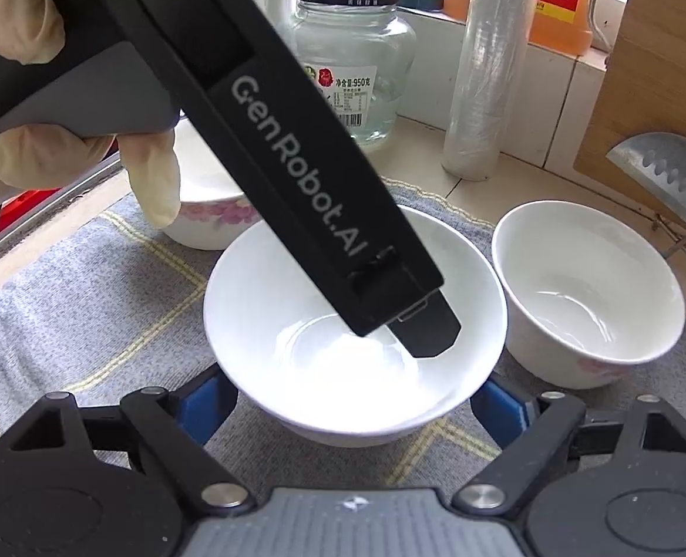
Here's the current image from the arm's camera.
how about the white bowl at (265, 311), is it farther than 20 centimeters from the camera
(Y/N) N.
From where the camera sits, does the spot at pixel (268, 182) lie nearer than the spot at pixel (436, 232)? (Y/N) Y.
Between the spot at pixel (650, 230) and the spot at pixel (431, 89), which is nearer the lens? The spot at pixel (650, 230).
Compare the spot at pixel (552, 287) with the spot at pixel (145, 494): which one is closer to the camera? The spot at pixel (145, 494).
